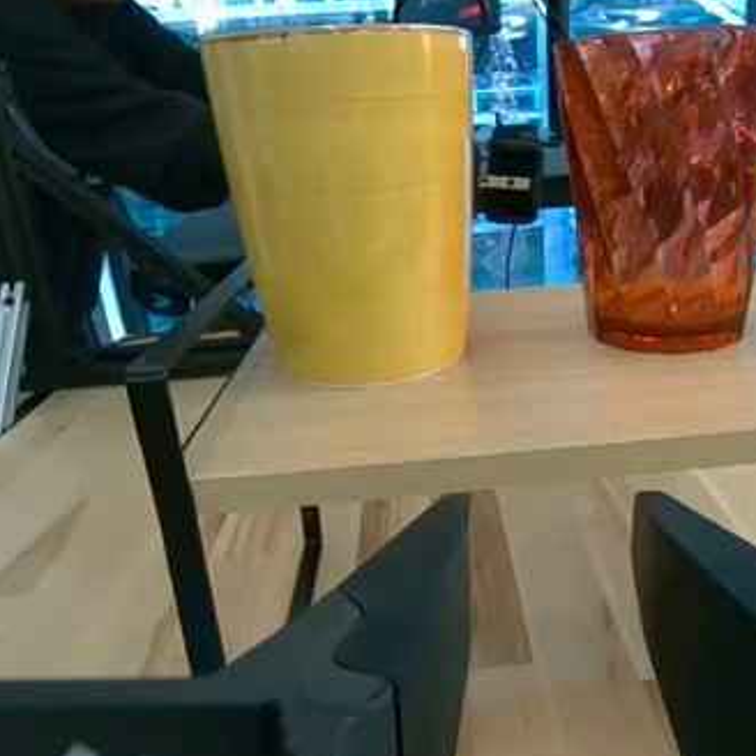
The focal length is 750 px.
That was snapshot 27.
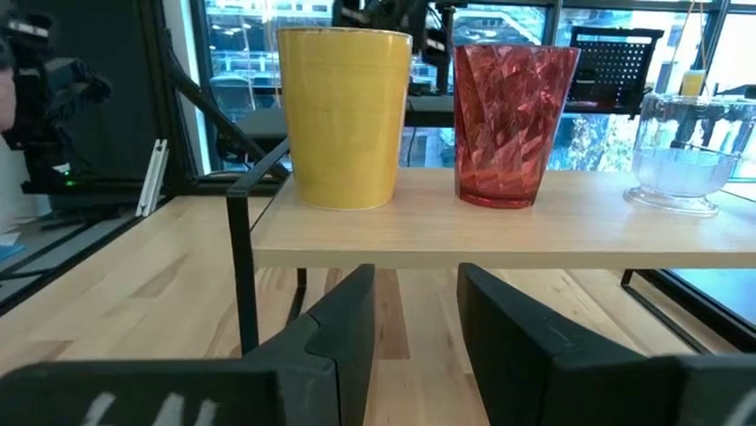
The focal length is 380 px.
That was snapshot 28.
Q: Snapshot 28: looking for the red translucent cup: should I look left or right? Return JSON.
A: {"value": "right"}
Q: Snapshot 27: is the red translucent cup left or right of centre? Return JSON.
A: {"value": "right"}
